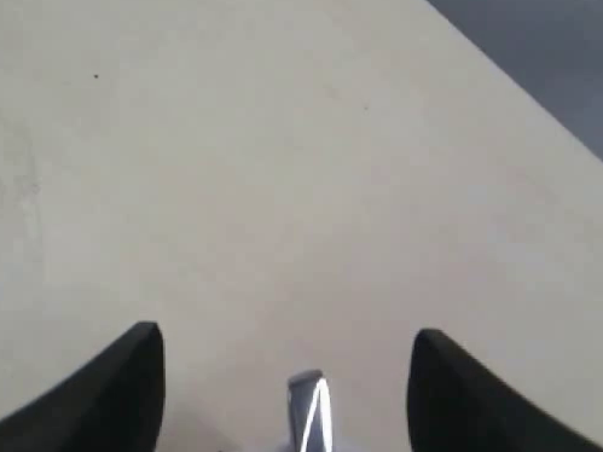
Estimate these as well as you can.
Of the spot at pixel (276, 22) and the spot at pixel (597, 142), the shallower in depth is the spot at pixel (276, 22).
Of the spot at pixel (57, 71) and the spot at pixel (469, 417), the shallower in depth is the spot at pixel (469, 417).
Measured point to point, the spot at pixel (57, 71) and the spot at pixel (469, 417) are 0.22 m apart.
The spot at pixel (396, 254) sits 0.27 m from the camera.
